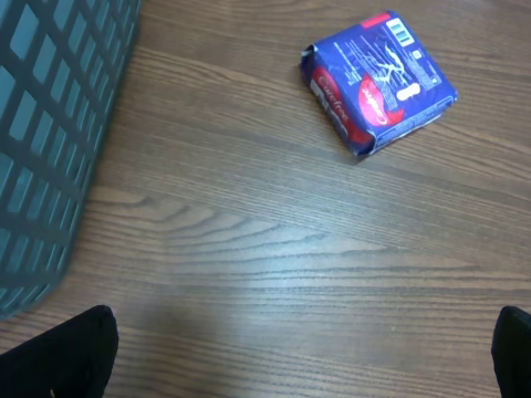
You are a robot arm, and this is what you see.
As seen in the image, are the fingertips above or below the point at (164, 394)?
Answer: above
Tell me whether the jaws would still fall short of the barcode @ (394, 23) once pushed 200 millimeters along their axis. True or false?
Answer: true
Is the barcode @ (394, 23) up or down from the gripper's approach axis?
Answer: up
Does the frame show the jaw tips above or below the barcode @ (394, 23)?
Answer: below
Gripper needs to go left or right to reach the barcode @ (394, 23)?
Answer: right
